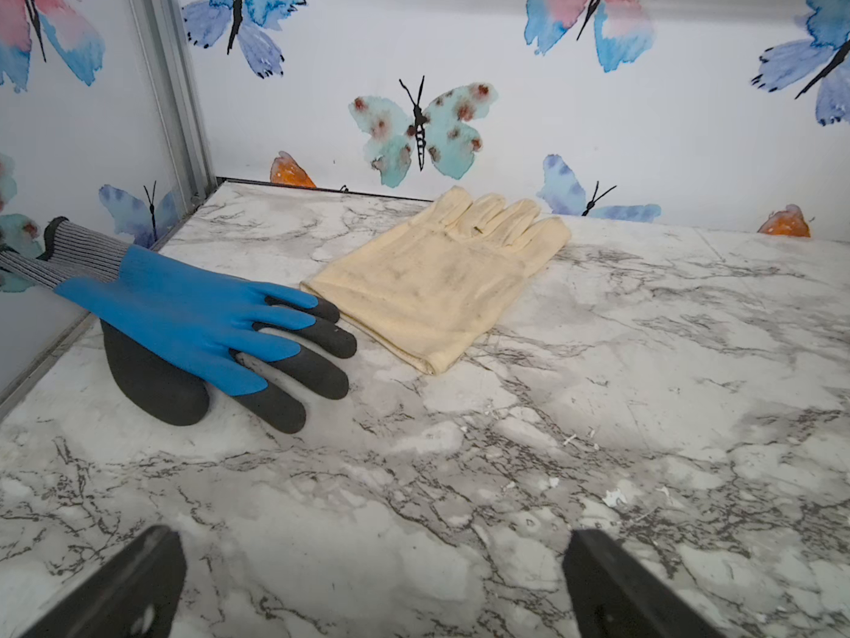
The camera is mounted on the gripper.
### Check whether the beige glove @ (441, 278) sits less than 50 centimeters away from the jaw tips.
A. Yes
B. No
A.

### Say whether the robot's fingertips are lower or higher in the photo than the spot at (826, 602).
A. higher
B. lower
A.

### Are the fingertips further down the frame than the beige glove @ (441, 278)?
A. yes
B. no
A.

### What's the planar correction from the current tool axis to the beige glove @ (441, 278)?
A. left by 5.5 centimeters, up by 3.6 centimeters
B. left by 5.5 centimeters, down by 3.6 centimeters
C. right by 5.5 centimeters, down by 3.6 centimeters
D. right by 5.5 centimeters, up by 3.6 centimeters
C.

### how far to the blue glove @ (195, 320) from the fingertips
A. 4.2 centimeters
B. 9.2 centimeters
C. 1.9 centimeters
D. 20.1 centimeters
D.

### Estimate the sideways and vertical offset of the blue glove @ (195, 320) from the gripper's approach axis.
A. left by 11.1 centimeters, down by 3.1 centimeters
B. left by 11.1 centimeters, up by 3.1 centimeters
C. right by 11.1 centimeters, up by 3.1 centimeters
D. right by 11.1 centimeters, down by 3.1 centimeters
A.

